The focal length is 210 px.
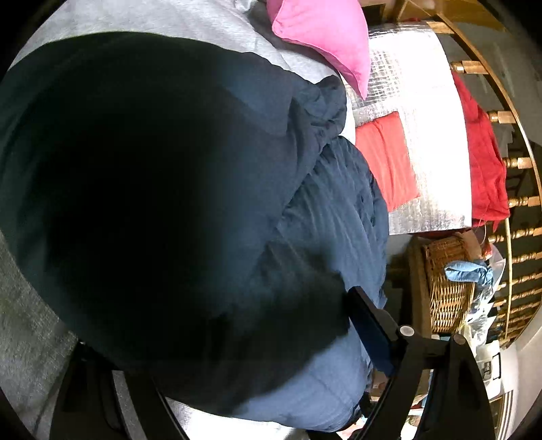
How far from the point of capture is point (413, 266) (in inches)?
32.58

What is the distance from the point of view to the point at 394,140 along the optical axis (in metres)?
0.72

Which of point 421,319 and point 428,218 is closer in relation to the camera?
point 421,319

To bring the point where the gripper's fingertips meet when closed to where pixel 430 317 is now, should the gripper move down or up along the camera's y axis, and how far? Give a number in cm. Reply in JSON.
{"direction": "down", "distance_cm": 28.6}

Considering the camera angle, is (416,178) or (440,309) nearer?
(440,309)

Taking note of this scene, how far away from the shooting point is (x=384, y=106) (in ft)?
2.30

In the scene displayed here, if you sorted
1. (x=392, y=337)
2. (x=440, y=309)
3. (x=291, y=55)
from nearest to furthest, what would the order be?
(x=392, y=337), (x=291, y=55), (x=440, y=309)

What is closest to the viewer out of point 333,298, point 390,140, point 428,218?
point 333,298

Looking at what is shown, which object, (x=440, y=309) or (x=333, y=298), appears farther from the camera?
(x=440, y=309)

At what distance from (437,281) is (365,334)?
2.746ft

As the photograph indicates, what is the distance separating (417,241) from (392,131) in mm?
571

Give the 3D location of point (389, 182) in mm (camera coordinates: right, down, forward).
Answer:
(506, -213, 764)

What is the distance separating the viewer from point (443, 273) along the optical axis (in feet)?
1.99

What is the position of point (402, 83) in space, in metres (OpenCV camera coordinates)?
(0.576, -0.654, 0.591)

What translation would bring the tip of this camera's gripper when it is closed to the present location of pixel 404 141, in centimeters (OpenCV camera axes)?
(60.4, -44.3, 60.1)

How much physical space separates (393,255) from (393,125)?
2.432 ft

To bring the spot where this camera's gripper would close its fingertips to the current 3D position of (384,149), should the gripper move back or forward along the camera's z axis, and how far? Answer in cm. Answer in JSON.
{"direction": "forward", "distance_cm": 58.8}

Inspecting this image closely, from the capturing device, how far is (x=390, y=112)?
0.71 metres

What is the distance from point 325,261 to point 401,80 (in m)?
0.99

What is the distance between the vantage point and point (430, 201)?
0.81 m

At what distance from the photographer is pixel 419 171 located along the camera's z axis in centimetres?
78.0

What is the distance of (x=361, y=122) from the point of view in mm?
799

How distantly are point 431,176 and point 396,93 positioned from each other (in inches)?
16.89

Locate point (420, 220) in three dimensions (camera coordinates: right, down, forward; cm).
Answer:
(79.3, -6.2, 88.7)

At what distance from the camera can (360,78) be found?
36.1 cm

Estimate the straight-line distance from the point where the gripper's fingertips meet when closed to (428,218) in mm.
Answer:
1107

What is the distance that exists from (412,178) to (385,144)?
235 millimetres
